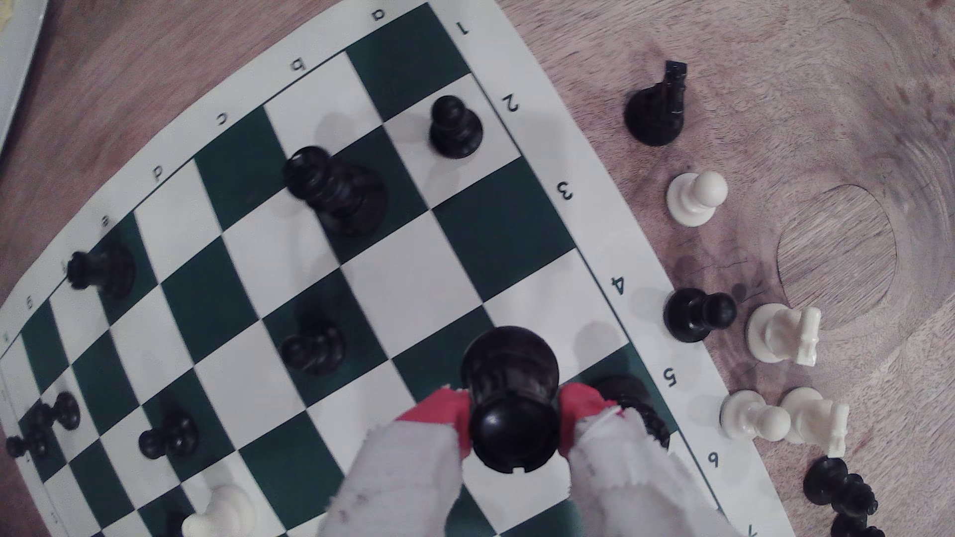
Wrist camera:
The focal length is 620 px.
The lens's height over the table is 21.2 centimetres.
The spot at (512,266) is 0.0 centimetres above the table.
